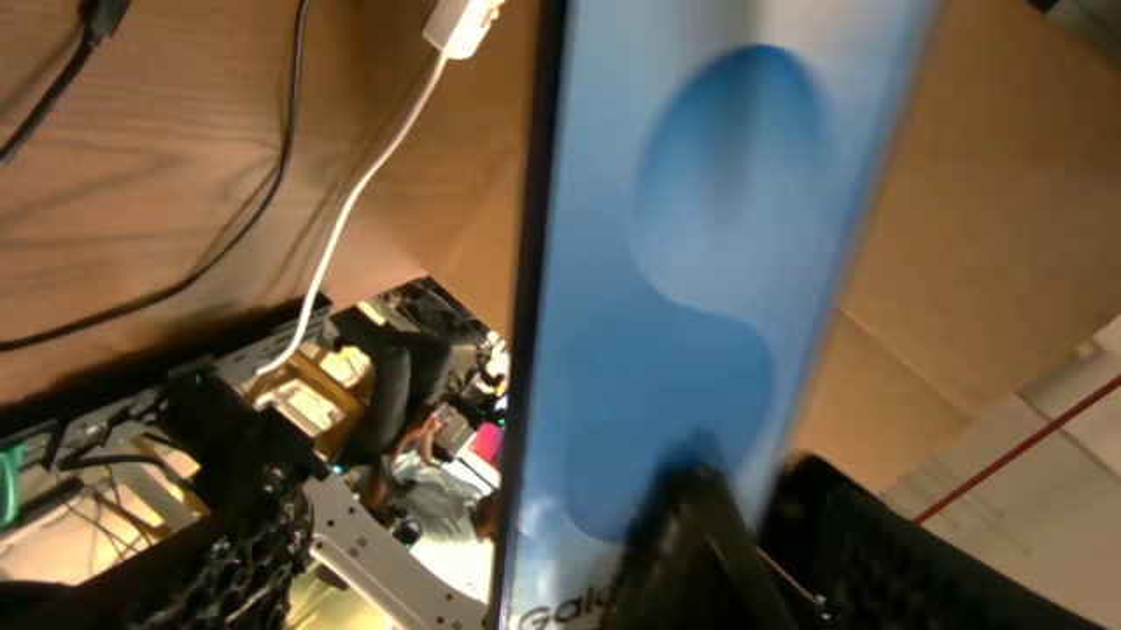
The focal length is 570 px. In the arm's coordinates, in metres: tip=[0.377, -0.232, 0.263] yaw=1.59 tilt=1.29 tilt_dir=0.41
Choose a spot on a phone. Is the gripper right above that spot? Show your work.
Phone: pixel (719, 104)
Going straight down, the gripper lands at: (510, 480)
Offset right in the image ≈ 0.067 m
Offset up in the image ≈ 0.011 m
Image right, in the arm's axes = (cos(yaw), sin(yaw)) = (cos(1.59), sin(1.59)) = (-0.019, 1.000)
Image up, in the arm's axes = (-sin(yaw), cos(yaw)) = (-1.000, -0.019)
Move = offset right · image right + offset up · image up = 0.067 · (-0.019, 1.000) + 0.011 · (-1.000, -0.019) = (-0.012, 0.067) m
Goal = tip + move = (0.377, -0.232) + (-0.012, 0.067) = (0.365, -0.165) m
Length of the move = √((-0.012)² + 0.067²) = 0.068 m
Lined up (within 0.02 m)? 0.068 ≥ 0.02, so no
